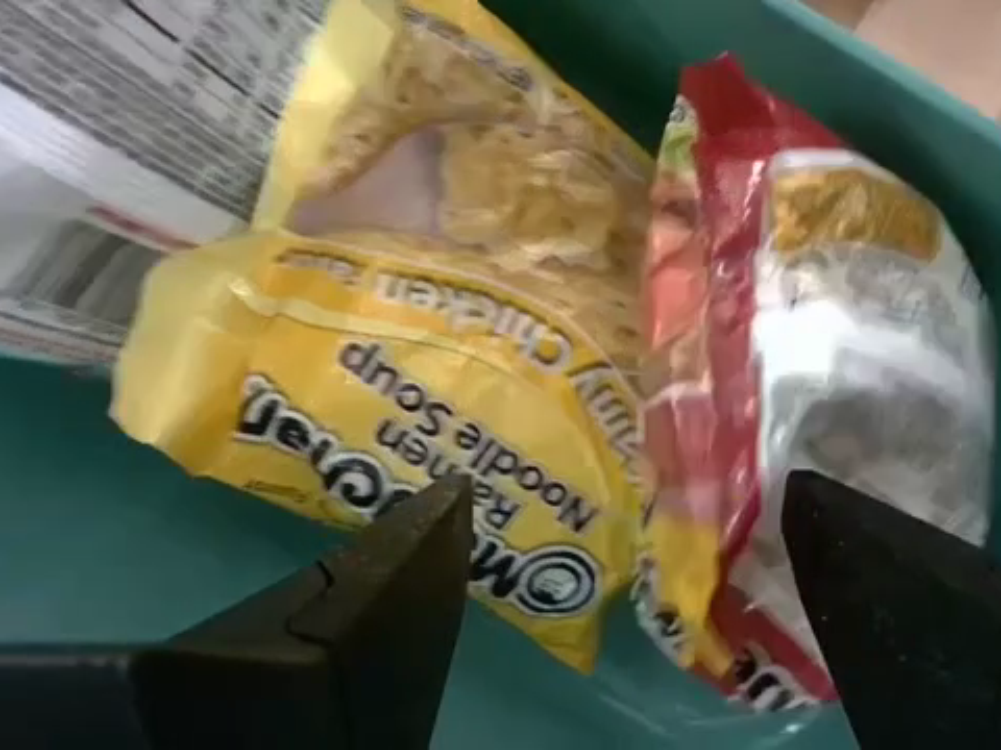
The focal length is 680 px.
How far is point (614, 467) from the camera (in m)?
0.146
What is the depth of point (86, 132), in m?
0.114
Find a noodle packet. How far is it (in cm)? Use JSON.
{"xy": [382, 346], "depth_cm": 14.6}
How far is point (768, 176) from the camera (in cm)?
11.3
